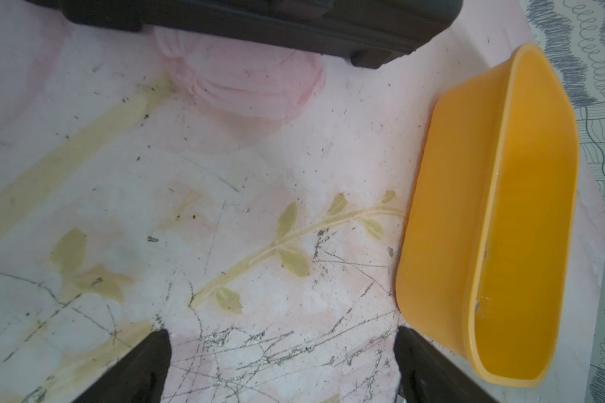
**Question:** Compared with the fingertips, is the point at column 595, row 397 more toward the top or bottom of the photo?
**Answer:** bottom

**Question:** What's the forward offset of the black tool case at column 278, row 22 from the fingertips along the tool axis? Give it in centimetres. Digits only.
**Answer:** 8.6

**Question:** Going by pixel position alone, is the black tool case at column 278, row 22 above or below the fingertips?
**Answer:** above

